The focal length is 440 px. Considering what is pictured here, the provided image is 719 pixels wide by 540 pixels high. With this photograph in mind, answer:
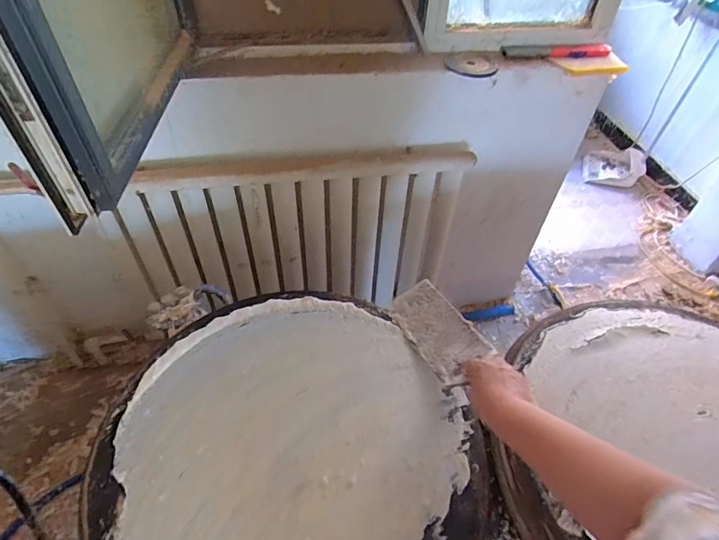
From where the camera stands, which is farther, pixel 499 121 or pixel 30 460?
pixel 30 460

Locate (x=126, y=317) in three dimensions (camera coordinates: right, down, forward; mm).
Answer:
(-721, 147, 1360)

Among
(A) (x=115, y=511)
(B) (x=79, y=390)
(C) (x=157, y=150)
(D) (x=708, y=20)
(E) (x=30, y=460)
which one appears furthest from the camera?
(D) (x=708, y=20)

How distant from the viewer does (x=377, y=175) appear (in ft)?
3.706

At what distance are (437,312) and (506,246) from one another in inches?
31.45

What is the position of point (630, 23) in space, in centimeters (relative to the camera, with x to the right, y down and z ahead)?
(124.2, -113.0, 201.5)

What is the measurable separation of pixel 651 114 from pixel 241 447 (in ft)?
7.378

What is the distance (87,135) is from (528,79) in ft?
3.087

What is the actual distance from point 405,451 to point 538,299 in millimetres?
1223

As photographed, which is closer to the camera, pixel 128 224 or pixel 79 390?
pixel 128 224

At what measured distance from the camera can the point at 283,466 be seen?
2.089 feet

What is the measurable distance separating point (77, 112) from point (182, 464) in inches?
18.78

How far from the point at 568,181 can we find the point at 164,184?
1.817 m

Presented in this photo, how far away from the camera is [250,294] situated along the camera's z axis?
1.294 metres

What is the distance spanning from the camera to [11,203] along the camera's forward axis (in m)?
1.025

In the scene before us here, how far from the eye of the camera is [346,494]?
613 millimetres

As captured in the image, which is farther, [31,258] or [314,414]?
[31,258]

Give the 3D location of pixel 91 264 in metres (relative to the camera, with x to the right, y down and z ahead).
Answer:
(-0.741, -0.015, 1.215)

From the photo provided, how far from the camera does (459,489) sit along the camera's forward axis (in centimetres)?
62.8

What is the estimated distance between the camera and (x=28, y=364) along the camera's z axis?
153.4 centimetres

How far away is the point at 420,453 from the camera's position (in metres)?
0.653

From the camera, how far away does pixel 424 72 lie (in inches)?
38.47

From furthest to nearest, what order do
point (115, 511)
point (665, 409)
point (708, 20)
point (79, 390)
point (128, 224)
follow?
point (708, 20), point (79, 390), point (128, 224), point (665, 409), point (115, 511)
